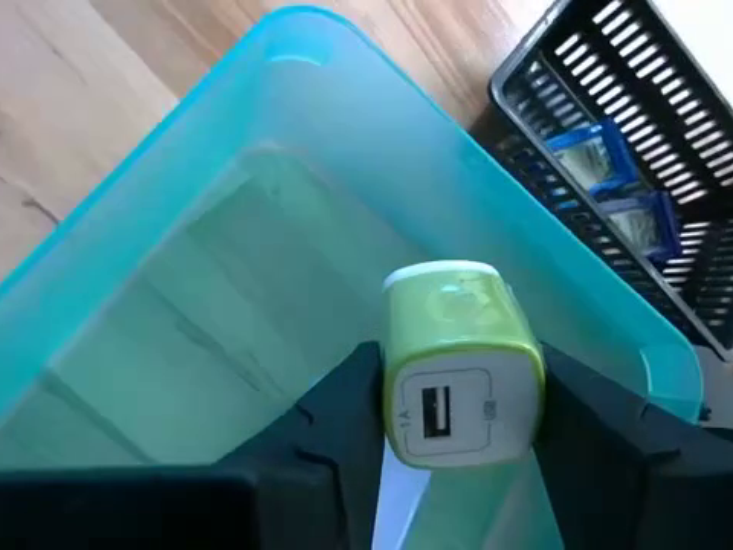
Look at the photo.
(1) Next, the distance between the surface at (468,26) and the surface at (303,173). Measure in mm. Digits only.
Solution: 119
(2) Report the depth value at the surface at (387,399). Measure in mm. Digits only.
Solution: 85
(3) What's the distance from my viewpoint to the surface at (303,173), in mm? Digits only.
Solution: 197
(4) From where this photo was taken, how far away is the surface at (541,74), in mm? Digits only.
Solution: 245
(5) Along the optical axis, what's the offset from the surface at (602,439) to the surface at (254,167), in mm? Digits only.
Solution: 123
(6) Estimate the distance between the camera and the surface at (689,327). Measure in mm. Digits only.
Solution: 189
